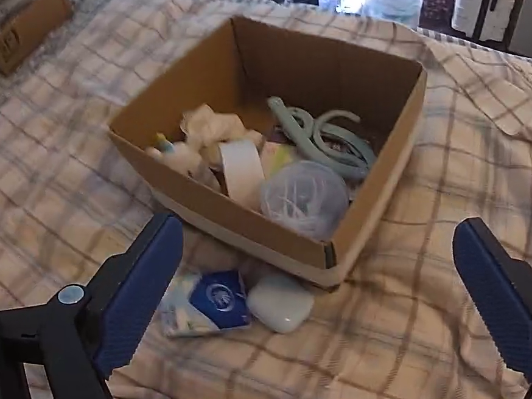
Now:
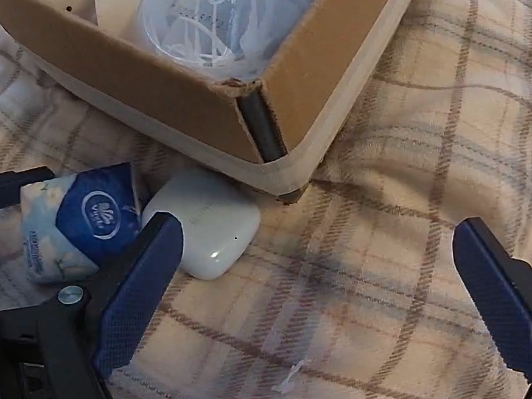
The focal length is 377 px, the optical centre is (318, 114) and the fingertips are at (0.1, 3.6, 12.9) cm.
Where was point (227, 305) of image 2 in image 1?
[298, 345]
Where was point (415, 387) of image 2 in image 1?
[406, 393]
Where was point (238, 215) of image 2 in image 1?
[302, 298]
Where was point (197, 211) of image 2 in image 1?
[279, 296]
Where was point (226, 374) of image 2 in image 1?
[299, 379]
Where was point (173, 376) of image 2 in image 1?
[270, 379]
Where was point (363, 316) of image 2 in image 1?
[374, 350]
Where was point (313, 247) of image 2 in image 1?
[345, 315]
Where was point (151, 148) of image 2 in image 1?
[247, 260]
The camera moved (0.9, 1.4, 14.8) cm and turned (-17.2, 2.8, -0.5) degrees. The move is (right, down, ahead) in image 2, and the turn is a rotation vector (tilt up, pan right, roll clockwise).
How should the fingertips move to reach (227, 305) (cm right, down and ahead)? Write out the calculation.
In image 1: (298, 345)
Lens distortion: too large to triangulate
Depth ≈ 14.5 cm
Right of the camera ≈ -4.0 cm
Down from the camera ≈ 8.3 cm
Offset = (right, down, depth) - fingertips = (-4.0, 8.3, 14.5) - (0.1, 3.6, 12.9) = (-4.1, 4.7, 1.6) cm
Between the fingers? no
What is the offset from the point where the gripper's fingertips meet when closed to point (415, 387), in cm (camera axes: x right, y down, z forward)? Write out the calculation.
In image 1: (406, 393)
Lens distortion: too large to triangulate
Depth ≈ 13.4 cm
Right of the camera ≈ 4.4 cm
Down from the camera ≈ 12.4 cm
Offset = (right, down, depth) - fingertips = (4.4, 12.4, 13.4) - (0.1, 3.6, 12.9) = (4.3, 8.8, 0.5) cm
Between the fingers? no
